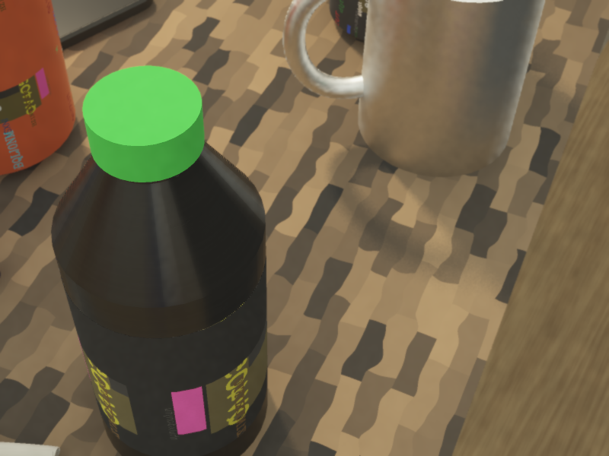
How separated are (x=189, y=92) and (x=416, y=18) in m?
0.156

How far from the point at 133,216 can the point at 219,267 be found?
28mm

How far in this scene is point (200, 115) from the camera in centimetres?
23.9

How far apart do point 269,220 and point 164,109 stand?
17.7 centimetres

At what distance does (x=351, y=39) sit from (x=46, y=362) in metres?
0.235

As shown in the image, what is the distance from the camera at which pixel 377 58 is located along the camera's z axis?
0.403 m

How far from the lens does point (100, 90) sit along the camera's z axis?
0.793 ft

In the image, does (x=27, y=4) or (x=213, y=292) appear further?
(x=27, y=4)

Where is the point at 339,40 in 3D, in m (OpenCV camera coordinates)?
(0.018, -0.098, 0.493)

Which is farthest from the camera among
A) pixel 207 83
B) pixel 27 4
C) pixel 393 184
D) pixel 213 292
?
pixel 207 83

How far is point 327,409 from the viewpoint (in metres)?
0.353

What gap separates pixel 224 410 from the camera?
30.7cm

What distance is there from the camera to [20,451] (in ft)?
1.096

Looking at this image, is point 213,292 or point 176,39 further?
point 176,39

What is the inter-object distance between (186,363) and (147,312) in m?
0.029

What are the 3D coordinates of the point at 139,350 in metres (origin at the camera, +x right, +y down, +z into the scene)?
(-0.047, 0.035, 0.271)

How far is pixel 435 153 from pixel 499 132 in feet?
0.103

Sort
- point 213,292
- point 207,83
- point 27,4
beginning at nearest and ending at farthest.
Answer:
point 213,292, point 27,4, point 207,83

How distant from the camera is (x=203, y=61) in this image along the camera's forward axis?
1.573 ft

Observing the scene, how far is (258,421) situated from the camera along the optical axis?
1.111 feet

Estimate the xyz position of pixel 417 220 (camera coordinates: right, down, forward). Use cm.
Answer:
(5.0, -0.3, 41.4)

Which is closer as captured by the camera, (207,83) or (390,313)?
(390,313)

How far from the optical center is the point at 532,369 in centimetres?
120.6
